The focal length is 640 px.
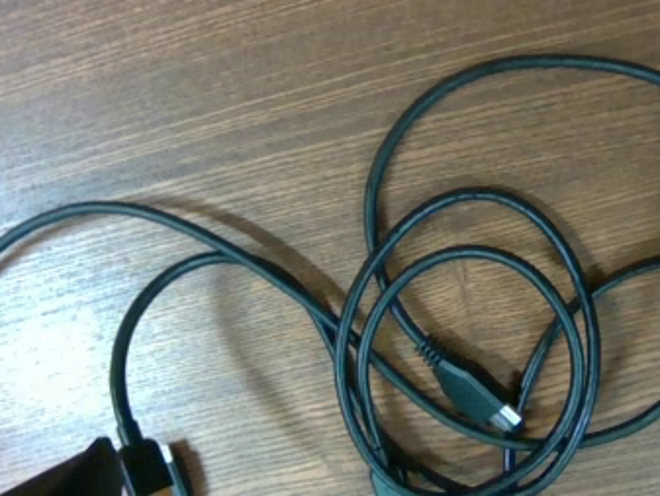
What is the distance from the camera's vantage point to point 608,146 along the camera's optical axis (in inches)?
10.11

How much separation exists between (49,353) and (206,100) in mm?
136

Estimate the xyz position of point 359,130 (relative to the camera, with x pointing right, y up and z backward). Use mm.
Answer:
(14, 52, -281)

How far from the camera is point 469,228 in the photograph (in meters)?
0.270

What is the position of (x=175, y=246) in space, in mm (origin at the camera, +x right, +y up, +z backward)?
(-68, 1, -299)

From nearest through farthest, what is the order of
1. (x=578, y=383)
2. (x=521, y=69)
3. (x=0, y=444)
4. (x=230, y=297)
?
(x=578, y=383) < (x=521, y=69) < (x=230, y=297) < (x=0, y=444)

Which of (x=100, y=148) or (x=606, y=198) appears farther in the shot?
(x=100, y=148)

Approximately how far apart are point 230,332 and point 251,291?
21mm

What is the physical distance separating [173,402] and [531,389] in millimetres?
160

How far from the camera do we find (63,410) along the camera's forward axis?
1.018 feet

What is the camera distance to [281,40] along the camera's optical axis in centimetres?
28.9

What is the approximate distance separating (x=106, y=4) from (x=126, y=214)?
0.316 ft

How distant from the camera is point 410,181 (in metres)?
0.276

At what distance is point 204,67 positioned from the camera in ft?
0.972

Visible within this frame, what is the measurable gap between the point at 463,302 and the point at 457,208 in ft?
0.134

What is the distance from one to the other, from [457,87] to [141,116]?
0.468 feet

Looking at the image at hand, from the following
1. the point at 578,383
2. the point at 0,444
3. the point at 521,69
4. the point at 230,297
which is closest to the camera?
the point at 578,383

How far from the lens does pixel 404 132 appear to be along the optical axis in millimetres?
275

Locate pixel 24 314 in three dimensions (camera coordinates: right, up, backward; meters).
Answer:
(-0.138, -0.031, -0.315)

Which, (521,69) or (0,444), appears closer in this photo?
(521,69)

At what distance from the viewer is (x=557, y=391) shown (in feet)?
0.856

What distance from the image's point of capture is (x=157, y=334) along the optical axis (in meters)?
0.301

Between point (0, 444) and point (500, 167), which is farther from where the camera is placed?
point (0, 444)
